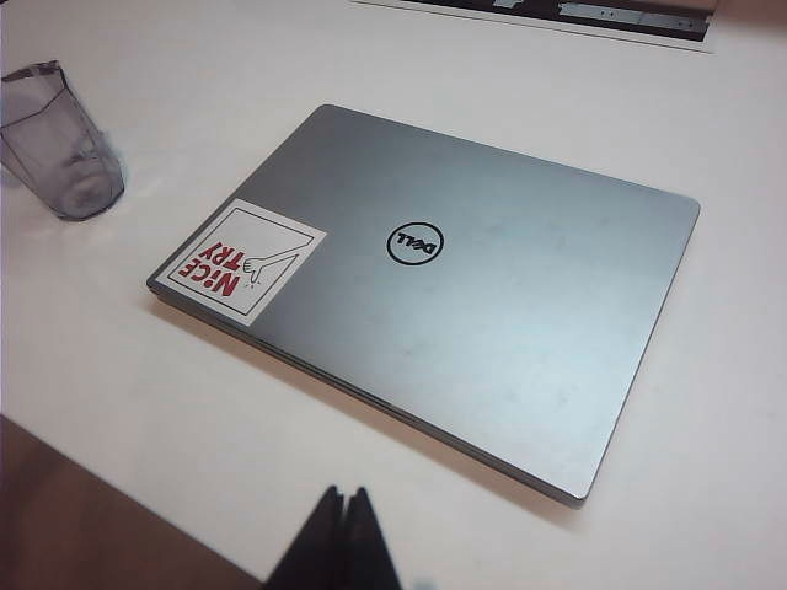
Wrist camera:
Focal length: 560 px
Let me know whether the white-and-red sticker at column 241, row 258 exceeds 2 inches in width.
Answer:
yes
Roughly how far is the silver laptop at column 474, row 288 from the white-and-red sticker at column 241, row 258 in the actual scene?
Answer:
Roughly 6.7 inches in a straight line.
